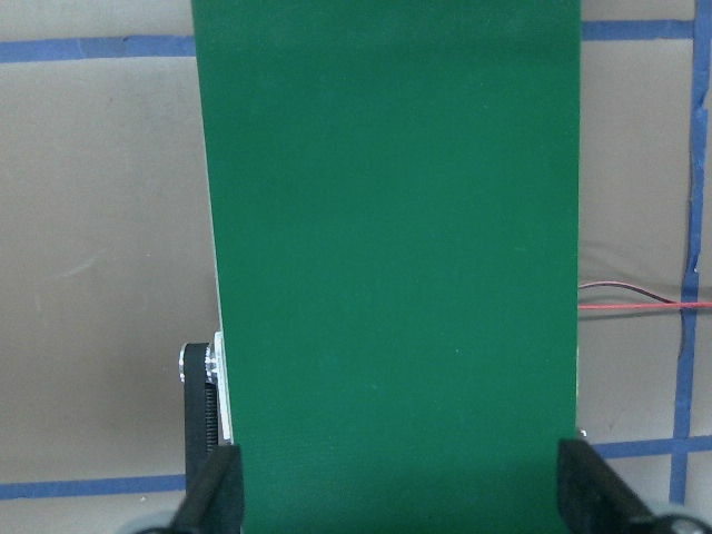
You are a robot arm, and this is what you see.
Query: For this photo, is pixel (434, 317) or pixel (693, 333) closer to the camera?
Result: pixel (434, 317)
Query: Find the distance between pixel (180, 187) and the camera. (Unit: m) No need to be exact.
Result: 0.27 metres
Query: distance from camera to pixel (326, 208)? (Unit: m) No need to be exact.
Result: 0.21 metres
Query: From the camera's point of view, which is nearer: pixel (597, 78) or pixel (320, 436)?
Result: pixel (320, 436)
